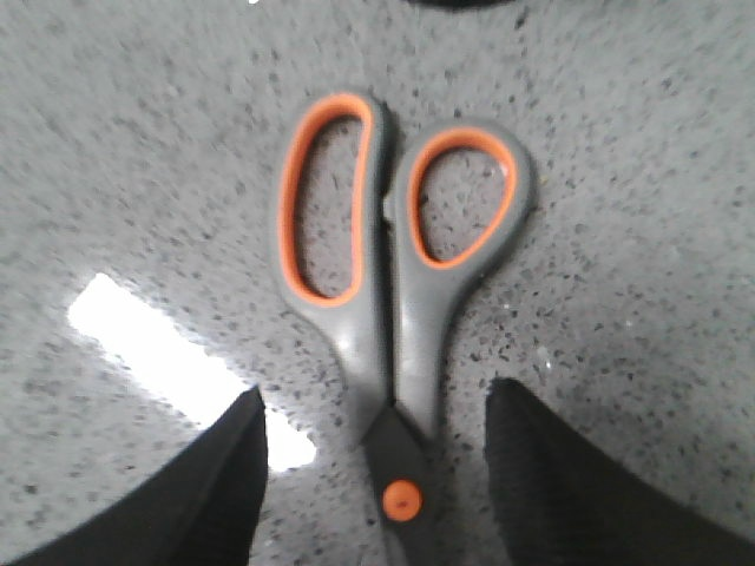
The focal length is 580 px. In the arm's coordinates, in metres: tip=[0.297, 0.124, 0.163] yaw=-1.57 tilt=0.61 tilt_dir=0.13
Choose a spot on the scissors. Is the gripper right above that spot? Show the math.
Scissors: at (395, 296)
Where the gripper would land: (398, 424)
Error right in the picture ≈ 0.001 m
Error up in the picture ≈ 0.035 m
Picture right, in the arm's axes = (cos(yaw), sin(yaw)) = (cos(-1.57), sin(-1.57)) = (0.001, -1.000)
Picture up, in the arm's axes = (-sin(yaw), cos(yaw)) = (1.000, 0.001)
Move = error right × picture right + error up × picture up = 0.001 × (0.001, -1.000) + 0.035 × (1.000, 0.001) = (0.035, -0.001) m
Goal = tip + move = (0.297, 0.124) + (0.035, -0.001) = (0.332, 0.123) m
Length of the move = √(0.035² + (-0.001)²) = 0.035 m
Lined up (within 0.02 m)? 0.035 ≥ 0.02, so no
